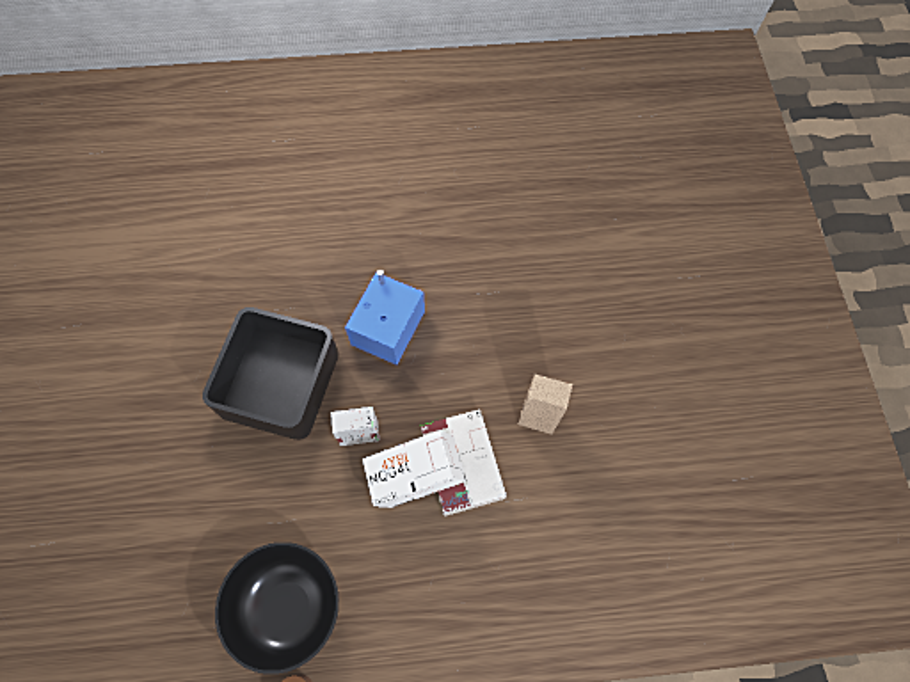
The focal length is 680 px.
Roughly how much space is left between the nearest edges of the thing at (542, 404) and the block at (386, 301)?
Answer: 164 millimeters
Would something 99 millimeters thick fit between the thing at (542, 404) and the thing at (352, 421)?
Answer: Yes
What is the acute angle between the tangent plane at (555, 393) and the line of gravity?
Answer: 89°
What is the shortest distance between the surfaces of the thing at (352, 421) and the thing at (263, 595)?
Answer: 121 millimeters
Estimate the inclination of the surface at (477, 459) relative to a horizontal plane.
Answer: 0°
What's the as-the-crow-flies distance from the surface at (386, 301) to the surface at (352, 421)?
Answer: 156 millimeters
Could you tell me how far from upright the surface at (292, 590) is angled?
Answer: 89°
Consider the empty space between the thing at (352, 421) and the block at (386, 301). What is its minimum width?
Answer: 76 millimeters
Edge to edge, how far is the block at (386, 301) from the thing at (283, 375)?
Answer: 18 millimeters
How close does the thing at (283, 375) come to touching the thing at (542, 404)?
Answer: 238 millimeters
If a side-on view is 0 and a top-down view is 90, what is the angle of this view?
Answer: 68°
